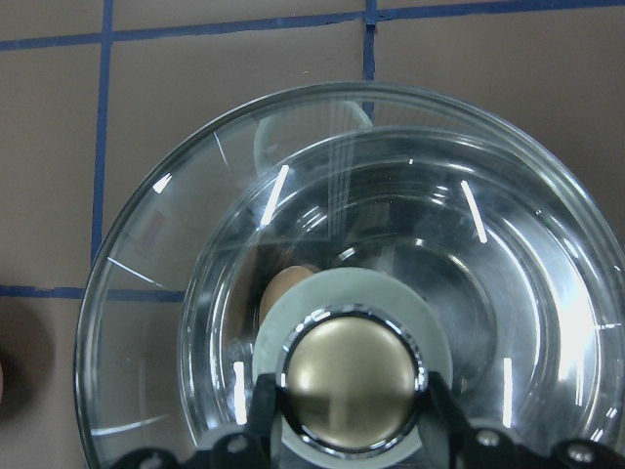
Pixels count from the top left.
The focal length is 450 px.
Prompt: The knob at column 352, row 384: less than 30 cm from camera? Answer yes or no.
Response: Yes.

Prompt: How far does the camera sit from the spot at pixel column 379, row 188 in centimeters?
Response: 25.0 cm.

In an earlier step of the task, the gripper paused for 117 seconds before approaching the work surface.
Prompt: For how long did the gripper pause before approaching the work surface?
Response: The gripper paused for 117 seconds.

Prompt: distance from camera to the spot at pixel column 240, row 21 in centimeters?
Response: 39.0 cm.

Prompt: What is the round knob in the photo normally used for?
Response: Lifting the lid by hand

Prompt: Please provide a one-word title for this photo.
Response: Cookware

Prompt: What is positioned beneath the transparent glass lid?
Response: A shiny metal vessel is beneath the transparent glass lid.

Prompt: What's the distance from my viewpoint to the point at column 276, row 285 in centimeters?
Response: 27.2 cm.

